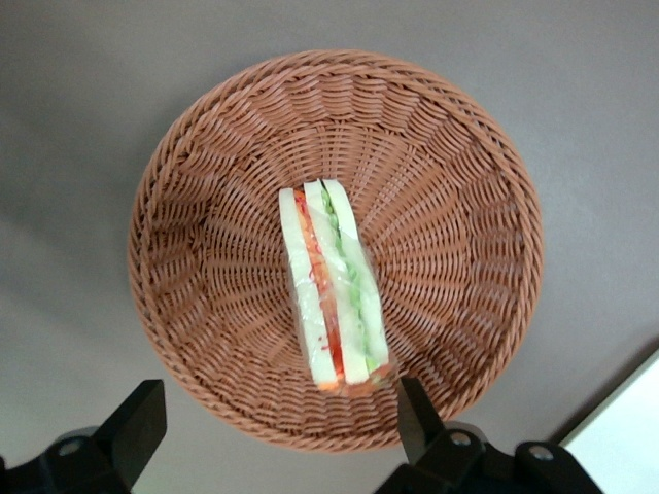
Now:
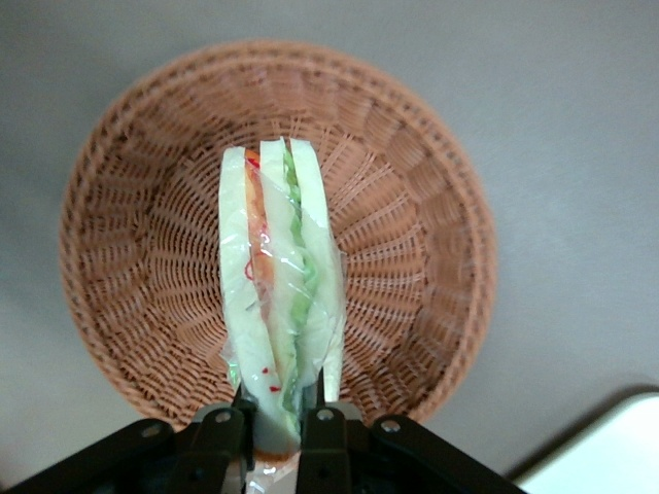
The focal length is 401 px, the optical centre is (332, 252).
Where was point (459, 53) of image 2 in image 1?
[483, 46]
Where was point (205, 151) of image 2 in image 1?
[255, 160]
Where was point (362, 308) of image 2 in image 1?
[411, 290]
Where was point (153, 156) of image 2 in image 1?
[208, 170]
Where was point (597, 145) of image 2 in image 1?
[614, 118]
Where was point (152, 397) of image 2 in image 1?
[227, 401]
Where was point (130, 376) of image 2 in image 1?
[204, 382]
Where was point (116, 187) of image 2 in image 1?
[177, 203]
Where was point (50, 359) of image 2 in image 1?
[110, 379]
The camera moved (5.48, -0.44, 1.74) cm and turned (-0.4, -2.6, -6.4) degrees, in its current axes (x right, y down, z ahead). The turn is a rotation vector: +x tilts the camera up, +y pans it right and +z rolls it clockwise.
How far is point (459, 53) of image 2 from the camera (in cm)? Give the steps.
In image 1: (483, 46)
Lens distortion: small
With the camera's turn undone = (483, 46) rotated by (0.4, 2.6, 6.4) degrees = (528, 58)
Parallax in x = 528 − 459 = 69 px
Pixels from centre = 528 − 332 = 196 px
Depth = (focal length × move right − pixels from centre × move ahead) ÷ parallax = (401 × 5.48 − 196 × 1.74) ÷ 69 = (2197.48 − 341.04) ÷ 69 = 1856.44 ÷ 69 = 26.9 cm
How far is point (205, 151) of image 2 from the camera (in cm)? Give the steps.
In image 1: (255, 160)
Lens distortion: small
With the camera's turn undone = (255, 160) rotated by (0.4, 2.6, 6.4) degrees = (284, 151)
Parallax in x = 284 − 205 = 79 px
Pixels from centre = 284 − 332 = -48 px
Depth = (focal length × move right − pixels from centre × move ahead) ÷ parallax = (401 × 5.48 − (-48) × 1.74) ÷ 79 = (2197.48 − (-83.52)) ÷ 79 = 2281 ÷ 79 = 28.9 cm
